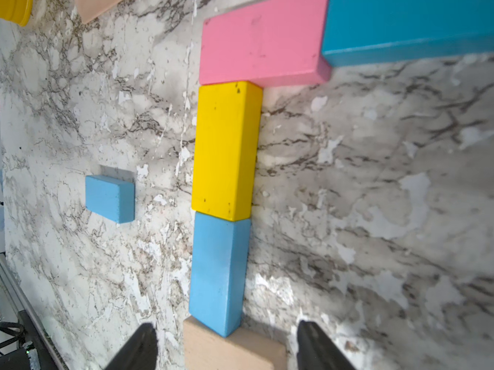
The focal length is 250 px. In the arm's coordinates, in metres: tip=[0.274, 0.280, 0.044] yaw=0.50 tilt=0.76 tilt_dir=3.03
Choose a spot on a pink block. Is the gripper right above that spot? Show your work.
Pink block: pixel (262, 42)
Spot straight below the gripper: (270, 301)
Gap right in the picture ~ 0.004 m
Gap up in the picture ~ 0.111 m
Picture right, in the arm's axes = (cos(yaw), sin(yaw)) = (cos(0.50), sin(0.50)) = (0.878, 0.479)
Picture up, in the arm's axes = (-sin(yaw), cos(yaw)) = (-0.479, 0.878)
Move = gap right * picture right + gap up * picture up = 0.004 * (0.878, 0.479) + 0.111 * (-0.479, 0.878) = (-0.050, 0.099) m
Target = tip + move = (0.274, 0.280) + (-0.050, 0.099) = (0.224, 0.379) m
Length of the move = sqrt((-0.050)**2 + 0.099**2) = 0.111 m
Lined up (within 0.02 m)? 0.111 >= 0.02, so no
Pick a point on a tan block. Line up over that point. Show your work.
Tan block: pixel (240, 362)
Spot straight below the gripper: (270, 301)
Gap right in the picture ~ -0.010 m
Gap up in the picture ~ -0.026 m
Picture right, in the arm's axes = (cos(yaw), sin(yaw)) = (cos(0.50), sin(0.50)) = (0.878, 0.479)
Picture up, in the arm's axes = (-sin(yaw), cos(yaw)) = (-0.479, 0.878)
Move = gap right * picture right + gap up * picture up = -0.010 * (0.878, 0.479) + (-0.026) * (-0.479, 0.878) = (0.004, -0.028) m
Target = tip + move = (0.274, 0.280) + (0.004, -0.028) = (0.278, 0.252) m
Length of the move = sqrt(0.004**2 + (-0.028)**2) = 0.028 m
Lined up already (within 0.02 m)? 0.028 >= 0.02, so no
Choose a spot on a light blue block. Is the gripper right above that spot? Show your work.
Light blue block: pixel (220, 241)
Spot straight below the gripper: (270, 301)
Gap right in the picture ~ -0.021 m
Gap up in the picture ~ 0.029 m
Picture right, in the arm's axes = (cos(yaw), sin(yaw)) = (cos(0.50), sin(0.50)) = (0.878, 0.479)
Picture up, in the arm's axes = (-sin(yaw), cos(yaw)) = (-0.479, 0.878)
Move = gap right * picture right + gap up * picture up = -0.021 * (0.878, 0.479) + 0.029 * (-0.479, 0.878) = (-0.032, 0.015) m
Target = tip + move = (0.274, 0.280) + (-0.032, 0.015) = (0.242, 0.295) m
Length of the move = sqrt((-0.032)**2 + 0.015**2) = 0.035 m
Lined up (within 0.02 m)? 0.035 >= 0.02, so no
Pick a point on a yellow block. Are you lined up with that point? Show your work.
Yellow block: pixel (230, 102)
Spot straight below the gripper: (270, 301)
Gap right in the picture ~ -0.013 m
Gap up in the picture ~ 0.091 m
Picture right, in the arm's axes = (cos(yaw), sin(yaw)) = (cos(0.50), sin(0.50)) = (0.878, 0.479)
Picture up, in the arm's axes = (-sin(yaw), cos(yaw)) = (-0.479, 0.878)
Move = gap right * picture right + gap up * picture up = -0.013 * (0.878, 0.479) + 0.091 * (-0.479, 0.878) = (-0.055, 0.074) m
Target = tip + move = (0.274, 0.280) + (-0.055, 0.074) = (0.219, 0.354) m
Length of the move = sqrt((-0.055)**2 + 0.074**2) = 0.092 m
Lined up (within 0.02 m)? 0.092 >= 0.02, so no
